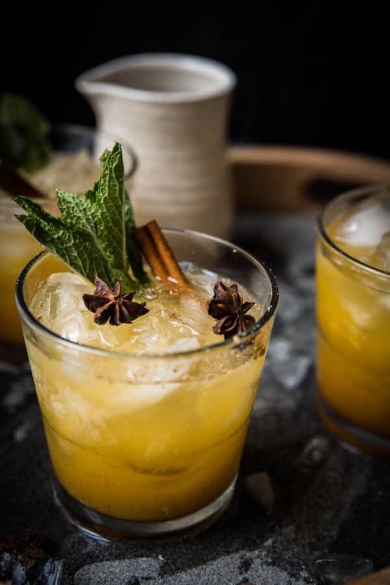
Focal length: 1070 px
- the cinnamon stick at column 159, row 255, width
Answer in centimetres. Answer in JSON.
- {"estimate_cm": 1.0}
- Which is closest to the camera between the ice cube at column 73, row 311 and the ceramic pitcher? Answer in JSON.
- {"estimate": "ice cube"}
- Looking at the mint sprig at column 91, row 228, how wide is it, in centimetres? Answer in JSON.
- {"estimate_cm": 4.6}
- What's the minimum gripper opening that fits around the orange cocktail at column 144, row 391, in centimetres? Answer in JSON.
- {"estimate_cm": 10.5}
- I need the length of the star anise at column 112, row 304. Answer in centimetres. Answer in JSON.
- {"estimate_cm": 2.2}
